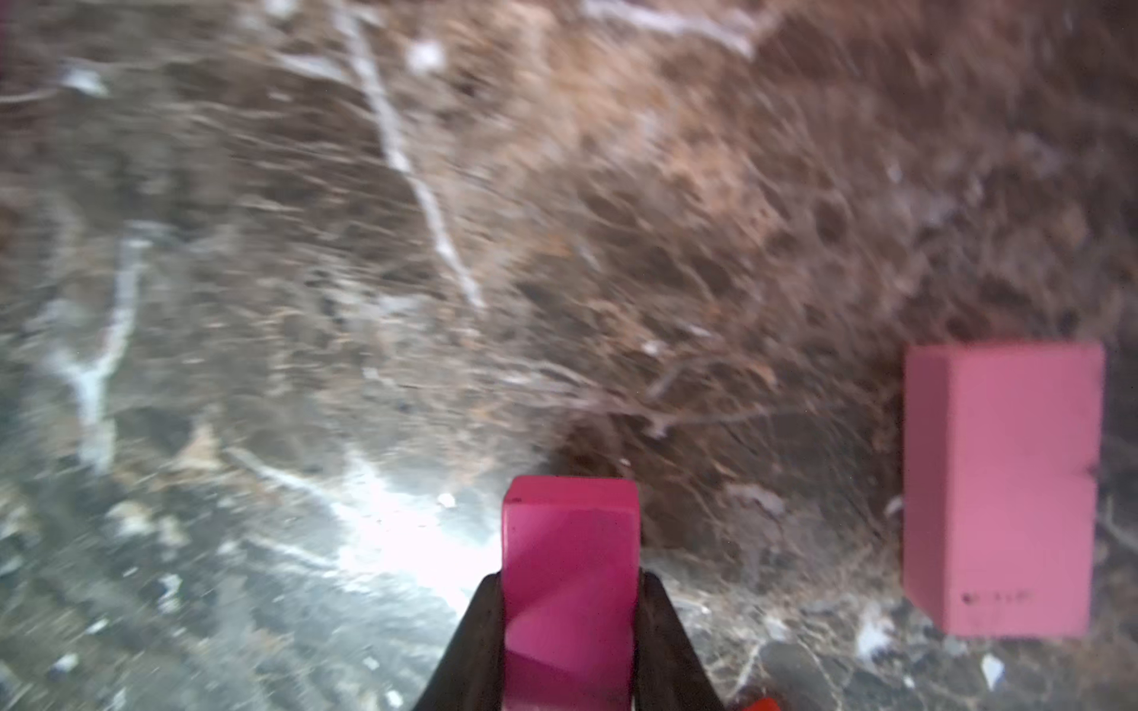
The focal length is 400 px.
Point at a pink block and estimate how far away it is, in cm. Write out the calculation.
Location: (1001, 485)
Edges: (996, 637), (1005, 342)
Size in the image = √((1005 - 996)² + (637 - 342)²) = 295 px
True size ≈ 6.2 cm
Distance = focal length · true size / size in the image = 400 · 6.2 / 295 = 8.4 cm
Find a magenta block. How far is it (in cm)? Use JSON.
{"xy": [569, 534], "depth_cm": 8.4}
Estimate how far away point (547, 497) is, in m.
0.087
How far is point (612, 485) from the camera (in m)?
0.092
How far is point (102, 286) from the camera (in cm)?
11.9
